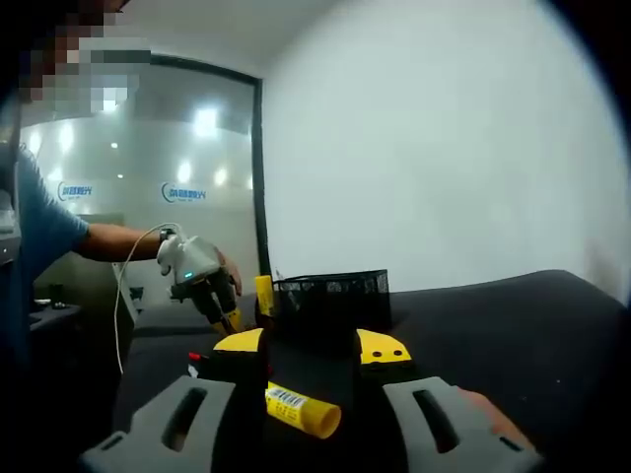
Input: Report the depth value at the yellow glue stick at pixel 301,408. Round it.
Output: about 11 centimetres
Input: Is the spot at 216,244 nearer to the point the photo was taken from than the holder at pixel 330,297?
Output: no
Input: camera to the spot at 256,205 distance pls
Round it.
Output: about 116 centimetres
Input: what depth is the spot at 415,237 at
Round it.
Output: about 57 centimetres
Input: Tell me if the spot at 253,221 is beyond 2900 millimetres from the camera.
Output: no
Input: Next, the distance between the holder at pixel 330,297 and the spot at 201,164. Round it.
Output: about 103 centimetres
